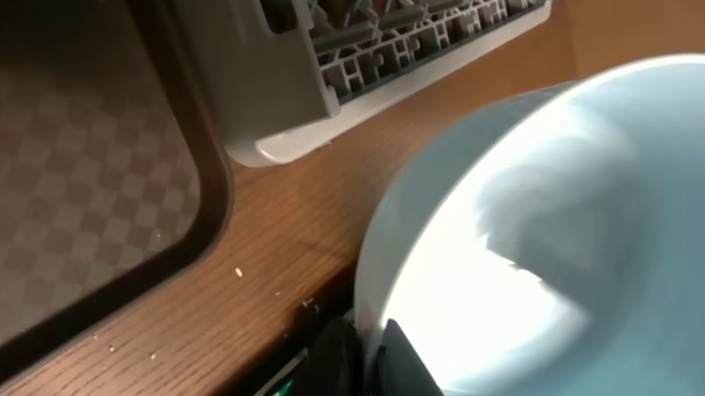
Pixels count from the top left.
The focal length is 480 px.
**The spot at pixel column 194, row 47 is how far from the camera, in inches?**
About 10.5 in

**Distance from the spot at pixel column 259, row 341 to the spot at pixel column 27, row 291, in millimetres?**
About 146 mm

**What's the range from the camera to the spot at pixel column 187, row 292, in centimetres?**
About 29.0 cm

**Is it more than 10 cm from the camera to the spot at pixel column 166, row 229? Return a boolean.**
True

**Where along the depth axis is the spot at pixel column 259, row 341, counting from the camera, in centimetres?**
About 33.0 cm

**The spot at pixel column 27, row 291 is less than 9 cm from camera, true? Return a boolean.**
False

